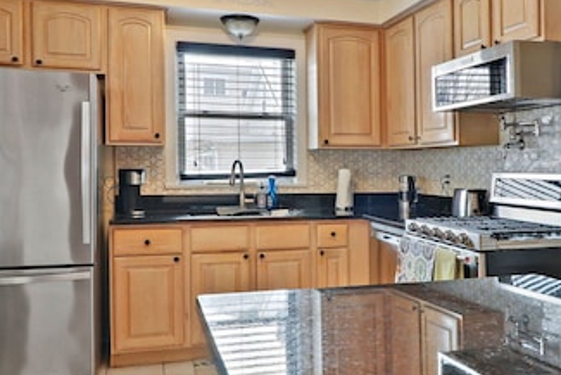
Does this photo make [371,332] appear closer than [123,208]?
Yes

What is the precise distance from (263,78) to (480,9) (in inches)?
75.1

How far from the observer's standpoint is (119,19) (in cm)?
381

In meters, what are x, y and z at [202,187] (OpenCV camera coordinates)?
(-0.56, 0.00, 4.33)

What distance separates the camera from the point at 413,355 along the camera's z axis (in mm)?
1029

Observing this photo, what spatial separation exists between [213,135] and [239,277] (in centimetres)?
116

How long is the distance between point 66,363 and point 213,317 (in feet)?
7.72

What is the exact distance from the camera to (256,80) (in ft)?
14.7

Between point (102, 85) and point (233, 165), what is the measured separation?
43.4 inches

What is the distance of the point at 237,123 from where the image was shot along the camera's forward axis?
446cm

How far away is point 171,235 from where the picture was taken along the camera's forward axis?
147 inches

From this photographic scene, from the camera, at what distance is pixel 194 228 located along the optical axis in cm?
378

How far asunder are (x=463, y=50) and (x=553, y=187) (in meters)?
0.94

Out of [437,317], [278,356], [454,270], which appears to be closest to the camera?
[278,356]

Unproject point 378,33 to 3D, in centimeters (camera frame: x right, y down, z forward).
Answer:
(75, -116, 426)

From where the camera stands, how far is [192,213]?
4.15 meters

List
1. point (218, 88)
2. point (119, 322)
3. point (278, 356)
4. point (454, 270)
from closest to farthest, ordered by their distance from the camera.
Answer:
point (278, 356)
point (454, 270)
point (119, 322)
point (218, 88)

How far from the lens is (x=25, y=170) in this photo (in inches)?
129

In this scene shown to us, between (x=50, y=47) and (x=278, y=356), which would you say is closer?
(x=278, y=356)

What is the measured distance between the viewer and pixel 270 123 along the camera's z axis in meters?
4.52

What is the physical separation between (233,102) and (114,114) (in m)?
0.97

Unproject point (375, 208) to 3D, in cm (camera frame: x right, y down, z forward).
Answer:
(77, 17, 460)

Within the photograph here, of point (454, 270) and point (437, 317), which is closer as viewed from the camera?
point (437, 317)
